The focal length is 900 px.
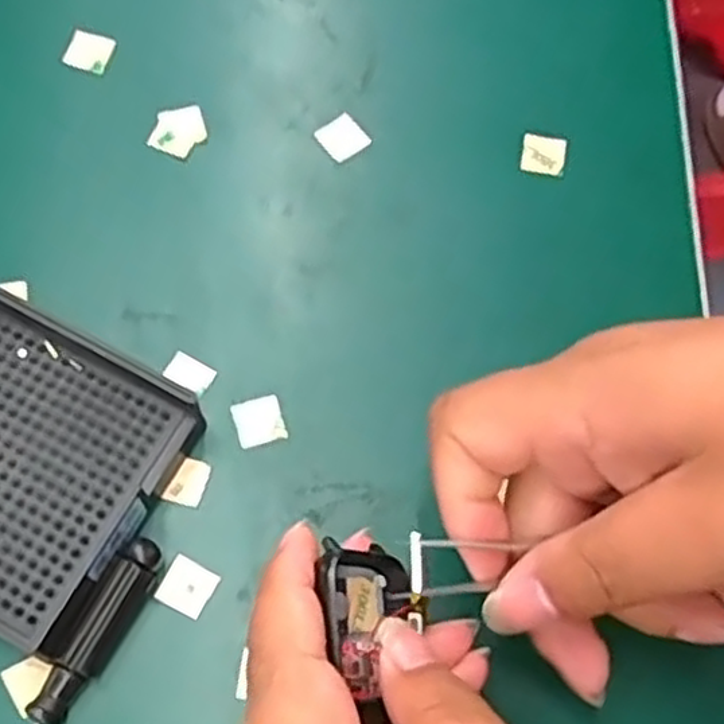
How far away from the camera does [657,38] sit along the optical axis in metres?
0.377

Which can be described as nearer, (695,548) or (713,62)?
(695,548)

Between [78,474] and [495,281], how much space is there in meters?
0.159

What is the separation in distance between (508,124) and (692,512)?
18.8 centimetres

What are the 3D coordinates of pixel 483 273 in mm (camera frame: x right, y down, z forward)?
(43, -30, 331)

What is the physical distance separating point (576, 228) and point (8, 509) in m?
0.219

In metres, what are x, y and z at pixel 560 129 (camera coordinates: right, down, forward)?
(0.073, -0.083, 0.353)

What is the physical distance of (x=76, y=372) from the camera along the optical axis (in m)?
0.283

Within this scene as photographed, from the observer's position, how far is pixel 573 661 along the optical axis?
0.807ft

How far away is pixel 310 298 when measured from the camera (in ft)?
1.034

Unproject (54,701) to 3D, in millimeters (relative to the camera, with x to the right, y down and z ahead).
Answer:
(-88, 97, 243)

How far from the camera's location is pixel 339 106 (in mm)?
350

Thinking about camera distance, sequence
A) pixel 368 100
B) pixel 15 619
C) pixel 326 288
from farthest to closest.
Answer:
pixel 368 100 > pixel 326 288 > pixel 15 619

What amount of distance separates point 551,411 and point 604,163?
15.8 centimetres

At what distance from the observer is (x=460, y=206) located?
0.340m

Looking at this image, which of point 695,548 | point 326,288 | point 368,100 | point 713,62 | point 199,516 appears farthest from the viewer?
point 713,62

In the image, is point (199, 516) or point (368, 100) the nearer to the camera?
point (199, 516)

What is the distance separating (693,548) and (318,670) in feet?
0.303

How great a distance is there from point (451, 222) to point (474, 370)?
0.191 feet

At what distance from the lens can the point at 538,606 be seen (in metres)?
0.231

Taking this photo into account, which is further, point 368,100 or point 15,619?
point 368,100

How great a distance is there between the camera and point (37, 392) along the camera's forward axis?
280 mm

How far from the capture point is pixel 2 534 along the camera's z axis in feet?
0.852
